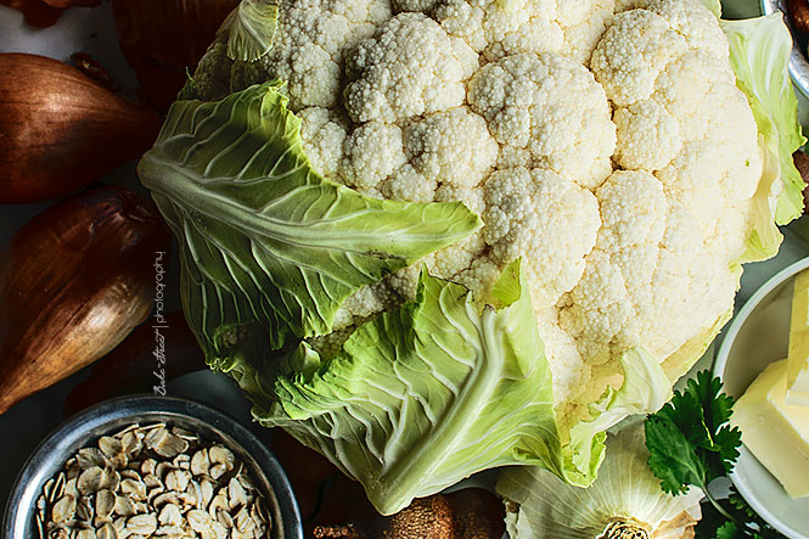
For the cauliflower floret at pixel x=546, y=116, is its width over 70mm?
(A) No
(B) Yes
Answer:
A
